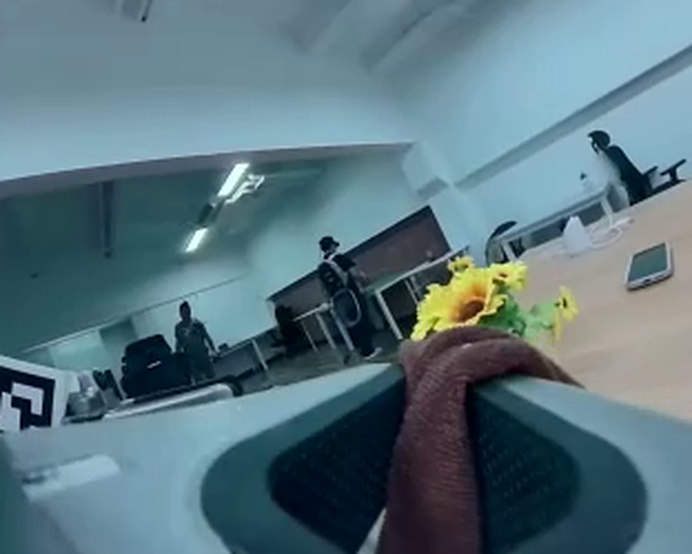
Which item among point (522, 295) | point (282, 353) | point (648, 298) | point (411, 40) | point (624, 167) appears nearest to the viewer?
point (648, 298)

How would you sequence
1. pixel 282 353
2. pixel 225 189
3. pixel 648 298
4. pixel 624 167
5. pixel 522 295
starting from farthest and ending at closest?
pixel 282 353 → pixel 225 189 → pixel 624 167 → pixel 522 295 → pixel 648 298

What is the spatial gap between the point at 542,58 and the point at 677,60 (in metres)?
1.278

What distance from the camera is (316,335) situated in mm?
6166

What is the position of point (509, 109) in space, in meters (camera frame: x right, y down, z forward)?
(1.604, -1.666, 2.798)

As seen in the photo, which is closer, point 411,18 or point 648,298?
point 648,298

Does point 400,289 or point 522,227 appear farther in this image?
point 400,289

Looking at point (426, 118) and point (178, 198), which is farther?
point (178, 198)

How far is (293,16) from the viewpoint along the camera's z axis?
260.6 centimetres

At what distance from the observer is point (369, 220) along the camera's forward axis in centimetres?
479.0

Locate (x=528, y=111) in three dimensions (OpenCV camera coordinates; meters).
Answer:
(1.757, -1.591, 2.663)

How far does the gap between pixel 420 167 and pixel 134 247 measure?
493.6cm

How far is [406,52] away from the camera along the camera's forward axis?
10.538 ft

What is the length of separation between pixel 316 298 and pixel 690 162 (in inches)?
211.68

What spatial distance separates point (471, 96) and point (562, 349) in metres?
3.431

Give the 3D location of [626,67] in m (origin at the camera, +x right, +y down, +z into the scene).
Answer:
(2.372, -1.746, 1.840)

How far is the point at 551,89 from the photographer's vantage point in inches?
94.98

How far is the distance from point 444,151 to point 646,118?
218.4 centimetres

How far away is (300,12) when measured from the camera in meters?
2.562

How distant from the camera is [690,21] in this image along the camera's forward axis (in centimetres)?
124.8

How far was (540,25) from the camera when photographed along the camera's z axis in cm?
220.3

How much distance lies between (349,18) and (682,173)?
349.8 centimetres

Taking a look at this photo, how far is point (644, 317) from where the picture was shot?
346 mm
